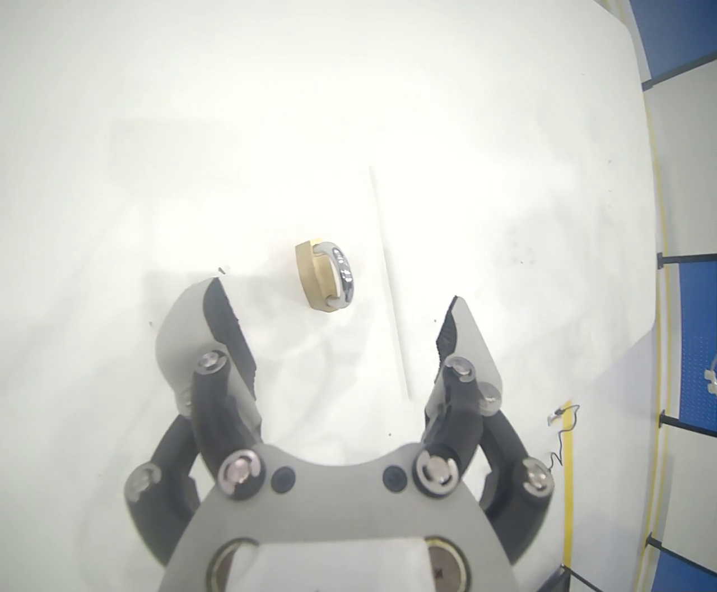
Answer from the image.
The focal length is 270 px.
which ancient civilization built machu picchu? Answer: the inca
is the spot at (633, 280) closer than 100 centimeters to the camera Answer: yes
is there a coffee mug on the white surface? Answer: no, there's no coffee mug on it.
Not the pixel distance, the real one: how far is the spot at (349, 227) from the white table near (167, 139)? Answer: 12.4 centimeters
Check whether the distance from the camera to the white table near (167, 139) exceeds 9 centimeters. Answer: yes
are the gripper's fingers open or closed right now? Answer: they're open
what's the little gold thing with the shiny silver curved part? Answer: it looks like a small brass padlock.
